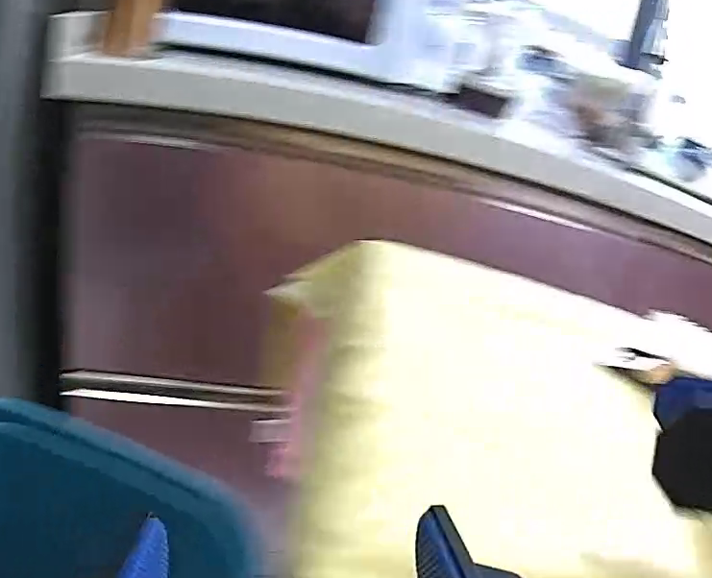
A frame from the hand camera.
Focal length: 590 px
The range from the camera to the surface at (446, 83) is 81.5 cm.
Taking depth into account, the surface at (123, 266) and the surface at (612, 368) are 49.3 cm apart.
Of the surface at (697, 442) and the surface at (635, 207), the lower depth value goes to the surface at (697, 442).
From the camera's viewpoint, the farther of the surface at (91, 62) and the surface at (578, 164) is the surface at (578, 164).
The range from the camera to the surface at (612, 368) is 36.1 cm.
